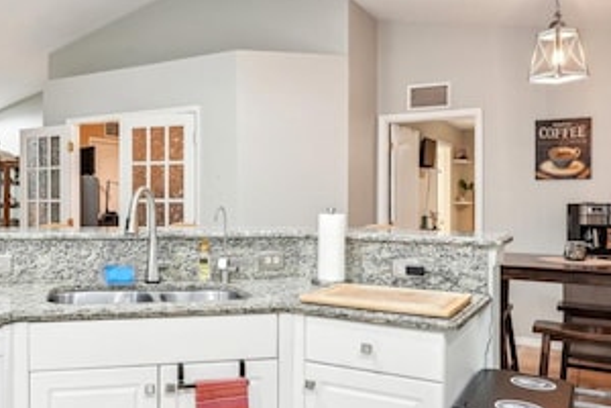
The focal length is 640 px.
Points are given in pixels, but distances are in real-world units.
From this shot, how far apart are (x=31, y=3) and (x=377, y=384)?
4.59 meters

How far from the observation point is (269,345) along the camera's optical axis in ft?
7.14

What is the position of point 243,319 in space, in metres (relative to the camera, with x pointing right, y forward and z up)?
(-0.22, 2.14, -0.39)

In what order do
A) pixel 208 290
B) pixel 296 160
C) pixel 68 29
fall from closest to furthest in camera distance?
1. pixel 208 290
2. pixel 296 160
3. pixel 68 29

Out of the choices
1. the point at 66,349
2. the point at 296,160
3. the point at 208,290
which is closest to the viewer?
the point at 66,349

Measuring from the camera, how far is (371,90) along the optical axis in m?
5.59

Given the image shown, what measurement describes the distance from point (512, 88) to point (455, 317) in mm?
3839

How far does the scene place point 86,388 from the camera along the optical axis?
6.44 feet

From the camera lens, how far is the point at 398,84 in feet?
18.7

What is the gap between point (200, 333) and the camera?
208 centimetres

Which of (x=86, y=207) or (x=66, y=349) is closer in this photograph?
(x=66, y=349)

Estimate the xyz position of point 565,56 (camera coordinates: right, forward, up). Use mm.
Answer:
(1338, 3641, 781)

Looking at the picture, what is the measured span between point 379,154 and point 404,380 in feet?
12.4

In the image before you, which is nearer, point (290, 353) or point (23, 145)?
point (290, 353)

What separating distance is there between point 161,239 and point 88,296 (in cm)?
41

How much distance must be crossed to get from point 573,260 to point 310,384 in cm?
229

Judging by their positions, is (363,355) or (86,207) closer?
(363,355)

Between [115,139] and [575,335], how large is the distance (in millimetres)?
4188

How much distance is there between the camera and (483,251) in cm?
255

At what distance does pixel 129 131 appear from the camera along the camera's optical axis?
5280 mm

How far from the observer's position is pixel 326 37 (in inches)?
198

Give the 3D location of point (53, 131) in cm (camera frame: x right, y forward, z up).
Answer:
(-237, 572, 68)

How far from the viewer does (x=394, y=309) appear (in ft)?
6.84
